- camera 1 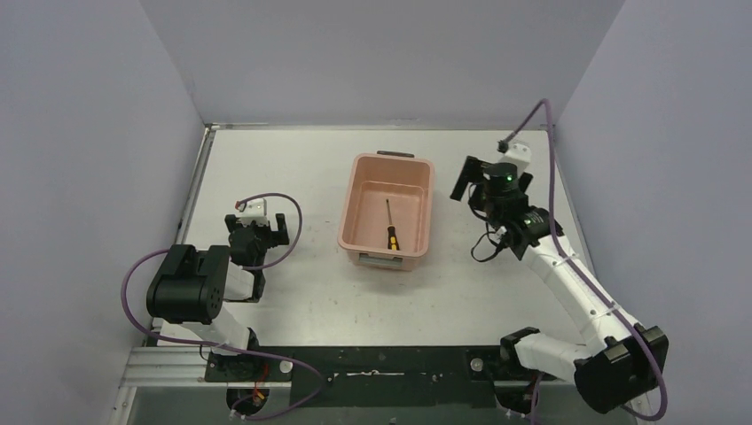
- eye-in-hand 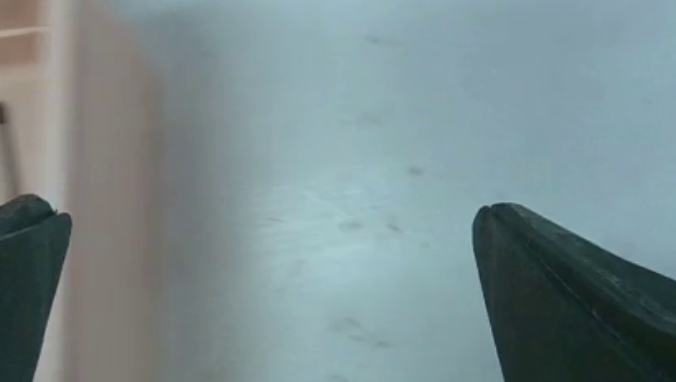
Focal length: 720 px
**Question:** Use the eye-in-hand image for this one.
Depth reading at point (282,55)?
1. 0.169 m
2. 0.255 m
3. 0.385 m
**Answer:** 3

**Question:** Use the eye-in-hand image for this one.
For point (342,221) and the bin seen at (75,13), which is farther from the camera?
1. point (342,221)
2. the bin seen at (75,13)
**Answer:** 1

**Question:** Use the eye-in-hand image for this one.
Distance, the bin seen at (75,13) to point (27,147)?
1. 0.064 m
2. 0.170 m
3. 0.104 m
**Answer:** 2

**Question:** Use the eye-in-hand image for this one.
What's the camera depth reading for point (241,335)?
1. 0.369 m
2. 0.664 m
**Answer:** 1

